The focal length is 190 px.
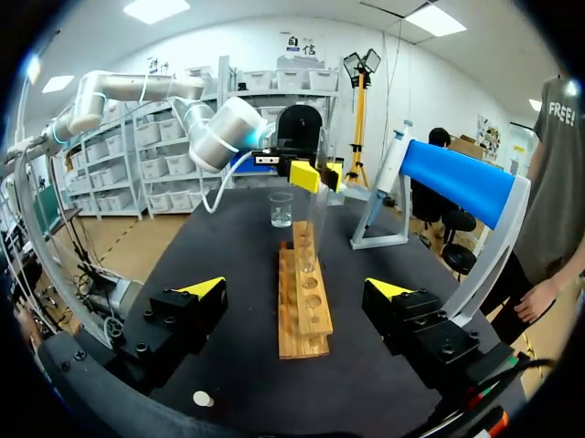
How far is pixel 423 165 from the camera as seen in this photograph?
0.261m

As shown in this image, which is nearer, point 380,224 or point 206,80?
point 380,224

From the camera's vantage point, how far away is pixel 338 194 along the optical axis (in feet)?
2.120

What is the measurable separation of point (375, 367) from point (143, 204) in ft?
9.801

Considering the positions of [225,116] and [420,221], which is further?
[420,221]

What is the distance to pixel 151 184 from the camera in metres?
2.019

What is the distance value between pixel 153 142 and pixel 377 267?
238.3 cm

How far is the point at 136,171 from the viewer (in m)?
1.956

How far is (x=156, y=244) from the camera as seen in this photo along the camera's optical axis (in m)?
1.605

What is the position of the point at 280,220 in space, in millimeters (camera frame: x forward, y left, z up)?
(519, 43, -18)

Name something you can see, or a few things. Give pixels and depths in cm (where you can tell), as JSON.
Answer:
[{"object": "glass beaker", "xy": [281, 208]}, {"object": "test tube", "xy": [317, 224], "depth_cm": 22.3}, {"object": "wooden rack", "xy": [303, 315], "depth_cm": 19.7}, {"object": "stopper", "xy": [202, 398]}]

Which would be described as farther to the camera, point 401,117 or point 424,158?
point 401,117

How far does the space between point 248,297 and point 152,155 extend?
286.5 cm

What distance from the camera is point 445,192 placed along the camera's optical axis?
0.209m

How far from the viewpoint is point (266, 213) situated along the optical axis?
1.980ft

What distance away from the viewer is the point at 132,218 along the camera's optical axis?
2049mm

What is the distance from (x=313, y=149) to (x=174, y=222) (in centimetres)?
229.9

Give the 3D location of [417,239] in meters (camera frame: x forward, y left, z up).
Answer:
(0.467, -0.343, -0.073)
